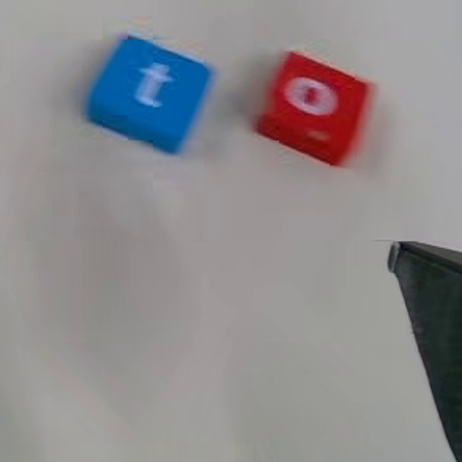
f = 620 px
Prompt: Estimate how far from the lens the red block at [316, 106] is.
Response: Approx. 187 mm

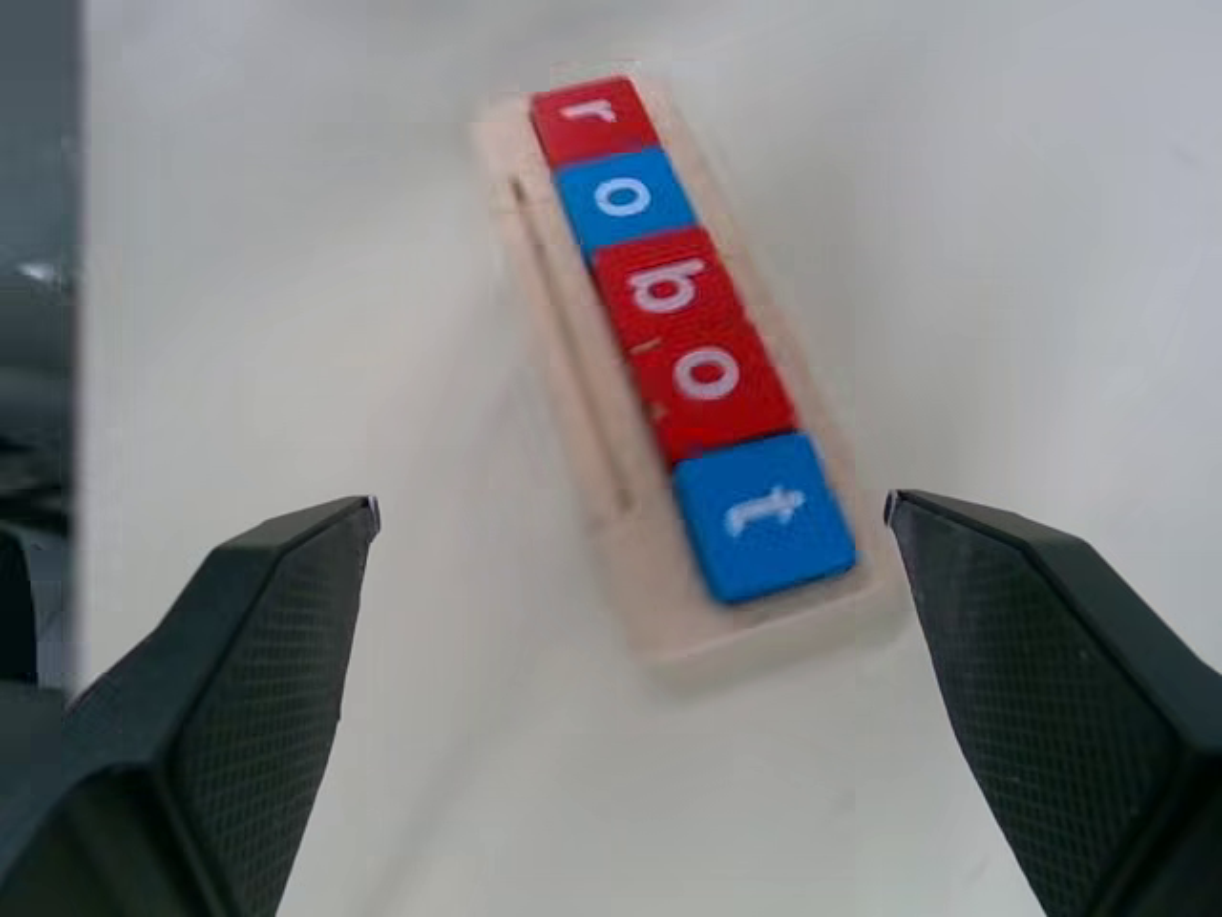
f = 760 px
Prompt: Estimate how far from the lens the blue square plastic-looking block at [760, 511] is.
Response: Approx. 134 mm

